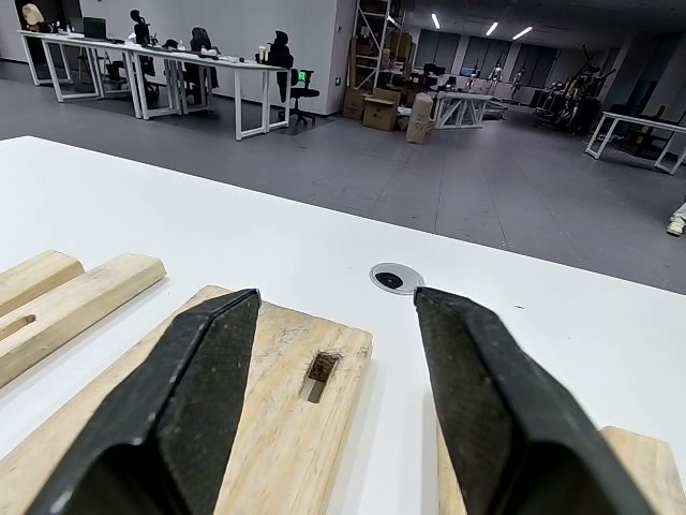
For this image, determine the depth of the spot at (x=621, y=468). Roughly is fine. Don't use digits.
forty-four millimetres
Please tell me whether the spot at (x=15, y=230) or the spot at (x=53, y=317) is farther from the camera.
the spot at (x=15, y=230)
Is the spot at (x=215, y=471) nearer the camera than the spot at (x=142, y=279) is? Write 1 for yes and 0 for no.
1
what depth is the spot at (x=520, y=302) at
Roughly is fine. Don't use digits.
three hundred thirty-four millimetres
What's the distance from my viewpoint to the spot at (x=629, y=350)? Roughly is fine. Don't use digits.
two hundred ninety-one millimetres
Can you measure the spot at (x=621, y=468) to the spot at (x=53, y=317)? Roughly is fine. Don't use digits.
two hundred eighty-two millimetres
